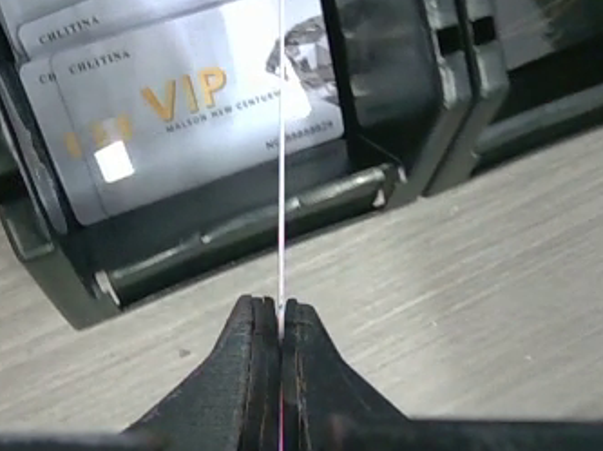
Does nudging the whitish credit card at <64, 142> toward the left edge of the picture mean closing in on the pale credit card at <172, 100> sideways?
No.
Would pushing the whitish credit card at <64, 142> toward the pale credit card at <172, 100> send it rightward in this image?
Yes.
